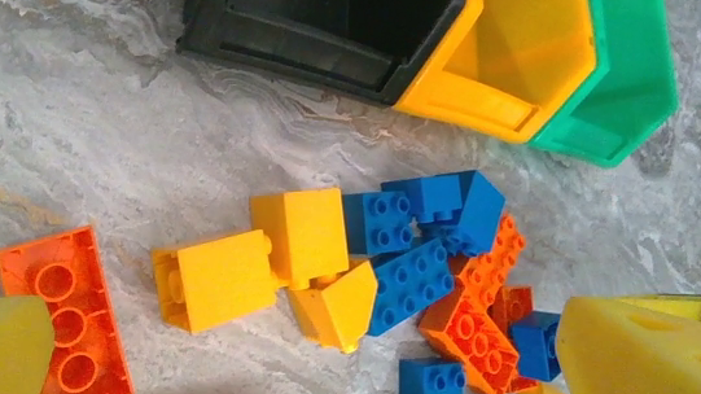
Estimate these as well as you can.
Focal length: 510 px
If an object sitting exactly at the photo's centre swapped places with the yellow-orange bin at pixel <516, 52>, which way would the yellow-orange bin at pixel <516, 52> move, left or right?
Left
If the picture stays fixed, which way must the frame move to put the yellow-orange bin at pixel <516, 52> in the centre, right or left?
Right
